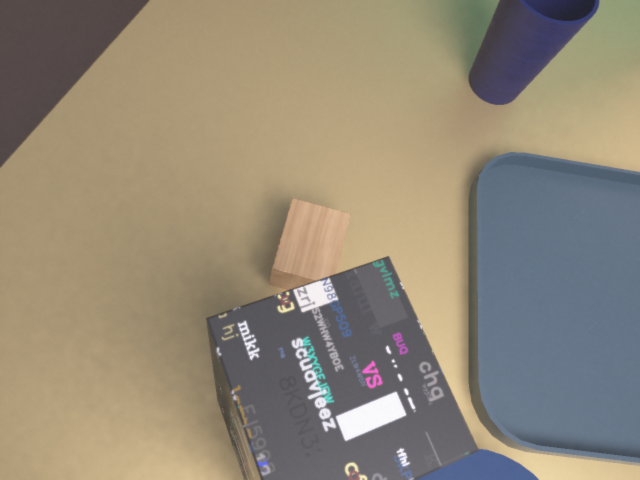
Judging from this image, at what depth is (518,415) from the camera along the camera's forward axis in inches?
15.57

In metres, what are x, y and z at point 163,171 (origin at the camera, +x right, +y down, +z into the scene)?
(-0.115, -0.050, 0.432)

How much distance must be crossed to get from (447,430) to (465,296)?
9.57 inches

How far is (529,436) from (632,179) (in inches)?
9.04

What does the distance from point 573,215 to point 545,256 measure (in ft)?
0.15

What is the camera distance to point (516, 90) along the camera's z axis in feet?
1.57

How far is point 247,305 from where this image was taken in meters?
0.20

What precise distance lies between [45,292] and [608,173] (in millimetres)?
430

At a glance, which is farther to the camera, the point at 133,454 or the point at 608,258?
the point at 608,258

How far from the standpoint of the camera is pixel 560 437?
1.291 feet

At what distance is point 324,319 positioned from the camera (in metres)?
0.20

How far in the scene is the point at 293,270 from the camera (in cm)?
38.0

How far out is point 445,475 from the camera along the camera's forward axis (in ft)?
1.08

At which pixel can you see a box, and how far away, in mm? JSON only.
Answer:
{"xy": [335, 383], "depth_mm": 194}

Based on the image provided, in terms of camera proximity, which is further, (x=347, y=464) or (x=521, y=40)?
(x=521, y=40)

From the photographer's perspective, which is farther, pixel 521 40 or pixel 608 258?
pixel 608 258

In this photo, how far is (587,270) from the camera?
446mm

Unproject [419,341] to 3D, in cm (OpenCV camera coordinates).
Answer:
(3.4, 3.5, 20.4)
